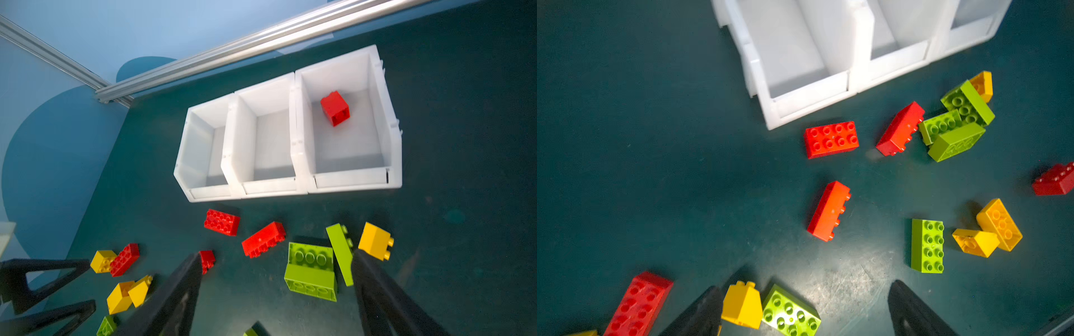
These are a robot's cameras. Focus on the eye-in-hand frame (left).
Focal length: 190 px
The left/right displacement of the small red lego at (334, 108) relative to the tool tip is 4.0 inches to the right.
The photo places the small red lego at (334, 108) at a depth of 12.1 inches.
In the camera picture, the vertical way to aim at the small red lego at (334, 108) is up.
